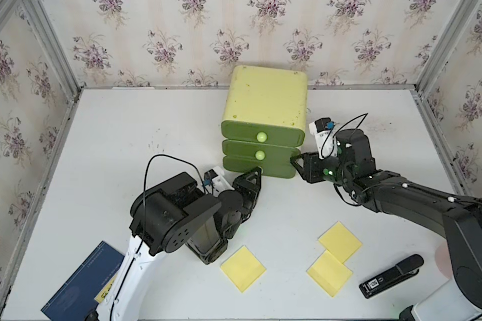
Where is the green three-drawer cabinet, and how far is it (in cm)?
(265, 109), 88.3 cm
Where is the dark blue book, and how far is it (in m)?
(71, 306), 0.789 m
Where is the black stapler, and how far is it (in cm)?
(404, 270), 80.3 cm
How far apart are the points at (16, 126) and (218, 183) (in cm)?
55.6
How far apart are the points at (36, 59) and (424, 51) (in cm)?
119.4
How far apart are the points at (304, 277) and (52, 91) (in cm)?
91.5
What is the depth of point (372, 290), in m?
0.80
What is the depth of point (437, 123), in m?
1.20
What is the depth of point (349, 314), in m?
0.79
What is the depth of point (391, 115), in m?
1.18
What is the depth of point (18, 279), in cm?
84.1
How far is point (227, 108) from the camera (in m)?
0.89
